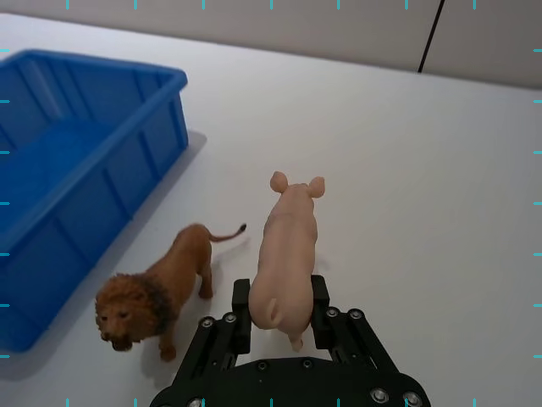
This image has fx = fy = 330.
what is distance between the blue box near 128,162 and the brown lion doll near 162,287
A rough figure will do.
5 inches.
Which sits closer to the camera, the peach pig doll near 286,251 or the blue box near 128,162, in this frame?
The peach pig doll.
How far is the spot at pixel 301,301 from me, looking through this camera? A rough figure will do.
6 inches.
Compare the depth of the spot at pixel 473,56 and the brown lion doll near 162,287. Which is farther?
The spot at pixel 473,56.
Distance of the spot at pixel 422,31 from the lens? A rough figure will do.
16 inches.
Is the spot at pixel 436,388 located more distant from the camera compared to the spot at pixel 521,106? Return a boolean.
False
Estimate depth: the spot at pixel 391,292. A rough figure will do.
9 inches.
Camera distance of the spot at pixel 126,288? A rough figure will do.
6 inches.
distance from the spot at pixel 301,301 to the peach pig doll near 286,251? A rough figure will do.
1 inch.
